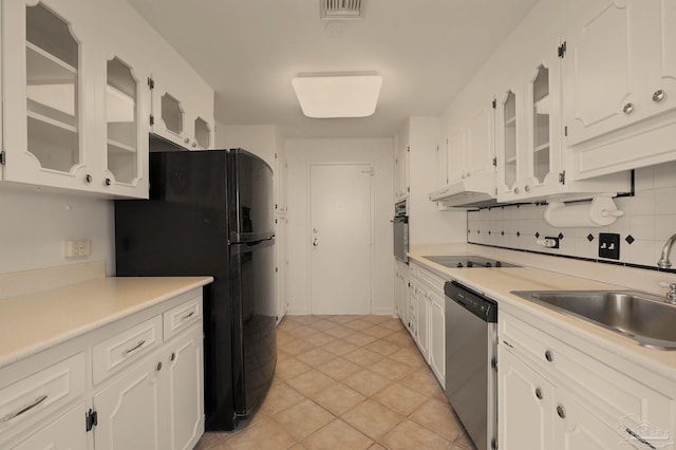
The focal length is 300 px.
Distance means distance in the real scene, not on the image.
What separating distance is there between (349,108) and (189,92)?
4.00 ft

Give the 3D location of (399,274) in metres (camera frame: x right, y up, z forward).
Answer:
(0.75, -0.60, 3.71)

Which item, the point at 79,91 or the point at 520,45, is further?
the point at 520,45

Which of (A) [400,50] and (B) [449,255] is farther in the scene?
(B) [449,255]

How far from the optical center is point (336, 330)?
3535 mm

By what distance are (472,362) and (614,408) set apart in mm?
816

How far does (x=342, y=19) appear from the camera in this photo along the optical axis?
66.7 inches

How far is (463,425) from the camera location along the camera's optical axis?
179cm

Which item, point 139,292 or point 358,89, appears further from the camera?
point 358,89

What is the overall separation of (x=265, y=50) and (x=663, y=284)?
242 cm

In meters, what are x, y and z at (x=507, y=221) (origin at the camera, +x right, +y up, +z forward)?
(1.35, 0.03, 2.43)

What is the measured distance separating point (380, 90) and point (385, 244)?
6.85 ft

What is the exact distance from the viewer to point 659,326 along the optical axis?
44.4 inches

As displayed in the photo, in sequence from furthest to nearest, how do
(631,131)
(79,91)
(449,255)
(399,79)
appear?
(449,255), (399,79), (79,91), (631,131)

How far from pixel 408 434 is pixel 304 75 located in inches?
100.0

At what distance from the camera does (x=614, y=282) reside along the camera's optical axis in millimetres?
1451

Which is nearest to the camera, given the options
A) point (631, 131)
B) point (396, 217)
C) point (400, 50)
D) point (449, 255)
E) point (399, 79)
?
point (631, 131)

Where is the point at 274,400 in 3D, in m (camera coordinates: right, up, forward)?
(-0.45, -1.23, 2.12)

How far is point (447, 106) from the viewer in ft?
9.77

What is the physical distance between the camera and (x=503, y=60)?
195cm

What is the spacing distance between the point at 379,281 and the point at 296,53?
296cm

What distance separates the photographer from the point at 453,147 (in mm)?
2771

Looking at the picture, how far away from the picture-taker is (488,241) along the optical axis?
274 cm
